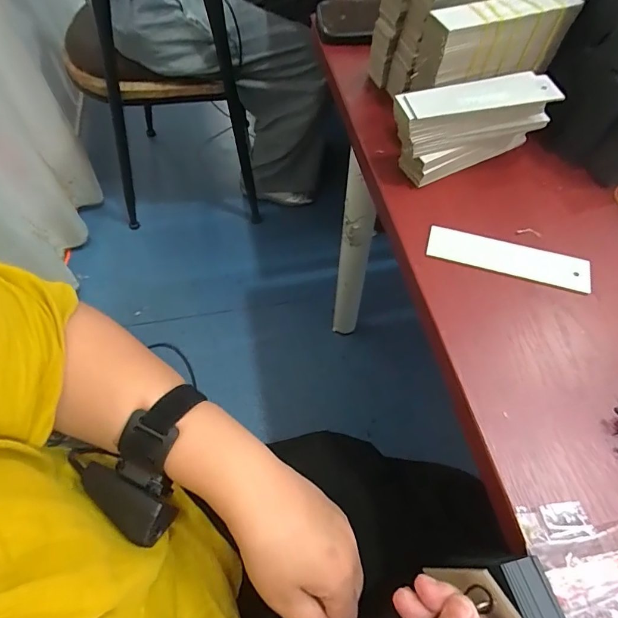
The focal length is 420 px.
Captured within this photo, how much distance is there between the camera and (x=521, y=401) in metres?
0.287

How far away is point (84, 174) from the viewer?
1340mm

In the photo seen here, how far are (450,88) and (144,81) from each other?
87.2 cm

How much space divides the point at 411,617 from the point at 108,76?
45.94 inches

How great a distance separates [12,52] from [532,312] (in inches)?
52.49

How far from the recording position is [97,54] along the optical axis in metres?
0.959

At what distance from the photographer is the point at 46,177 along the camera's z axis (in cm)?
119.7

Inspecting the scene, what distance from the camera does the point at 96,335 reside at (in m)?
0.307

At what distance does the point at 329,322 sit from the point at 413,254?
0.864m

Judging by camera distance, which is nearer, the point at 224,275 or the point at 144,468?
the point at 144,468

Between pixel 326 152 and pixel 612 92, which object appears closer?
pixel 612 92

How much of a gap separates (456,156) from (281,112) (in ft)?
2.743

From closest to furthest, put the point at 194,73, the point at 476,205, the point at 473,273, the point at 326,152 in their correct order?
the point at 473,273 < the point at 476,205 < the point at 194,73 < the point at 326,152

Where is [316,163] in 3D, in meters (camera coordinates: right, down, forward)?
(0.022, -0.450, 1.291)

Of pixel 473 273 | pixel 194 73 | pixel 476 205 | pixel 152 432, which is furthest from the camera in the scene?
pixel 194 73

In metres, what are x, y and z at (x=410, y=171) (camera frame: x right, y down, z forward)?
(0.091, -0.123, 0.375)

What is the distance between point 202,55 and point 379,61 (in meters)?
0.640

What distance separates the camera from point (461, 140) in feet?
1.188

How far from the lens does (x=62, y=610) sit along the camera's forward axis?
0.183 meters

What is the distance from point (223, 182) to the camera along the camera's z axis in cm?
168.5

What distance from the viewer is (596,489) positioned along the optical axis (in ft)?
0.847

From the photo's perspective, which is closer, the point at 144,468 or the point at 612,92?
the point at 144,468

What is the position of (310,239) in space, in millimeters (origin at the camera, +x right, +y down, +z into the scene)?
(3, -225, 1349)
